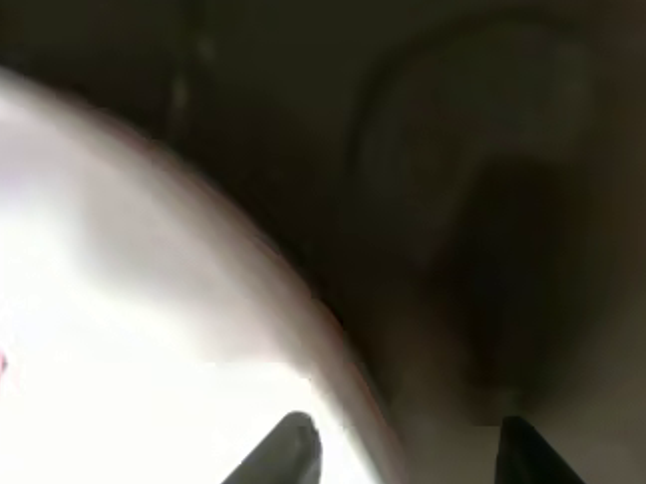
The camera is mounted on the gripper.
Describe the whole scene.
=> A bright, pale object with a curved rim fills the lower left, while the rest of the view is dark, brownish and blurry. The tips of two dark gripper fingers poke in at the bottom edge. A faint curved line and a darker patch show in the shadowy area on the right.
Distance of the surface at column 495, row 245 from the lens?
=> 91 mm
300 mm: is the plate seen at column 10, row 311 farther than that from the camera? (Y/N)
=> N
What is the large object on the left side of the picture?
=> It is a pale, round-edged object that looks like part of a white plate.
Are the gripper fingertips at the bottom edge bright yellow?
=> No, they are dark grey or black.
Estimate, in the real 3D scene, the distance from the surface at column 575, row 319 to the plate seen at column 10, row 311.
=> 96 mm
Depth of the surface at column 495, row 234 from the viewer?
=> 91 mm
